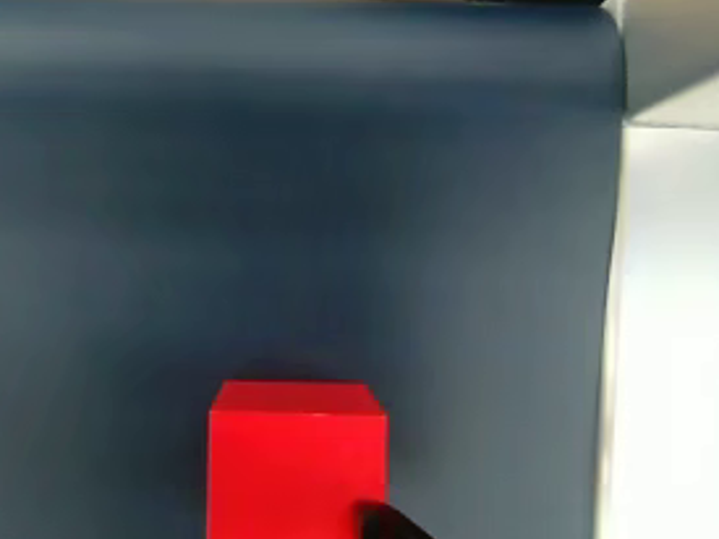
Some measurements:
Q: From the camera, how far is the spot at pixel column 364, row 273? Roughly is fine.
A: 20 centimetres
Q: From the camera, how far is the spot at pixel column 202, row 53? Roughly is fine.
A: 19 centimetres
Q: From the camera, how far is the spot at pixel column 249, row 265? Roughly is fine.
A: 20 centimetres
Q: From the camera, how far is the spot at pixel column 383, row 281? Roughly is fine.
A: 20 centimetres
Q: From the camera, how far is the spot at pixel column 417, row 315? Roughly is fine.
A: 20 centimetres
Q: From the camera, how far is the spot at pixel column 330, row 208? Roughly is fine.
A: 20 centimetres
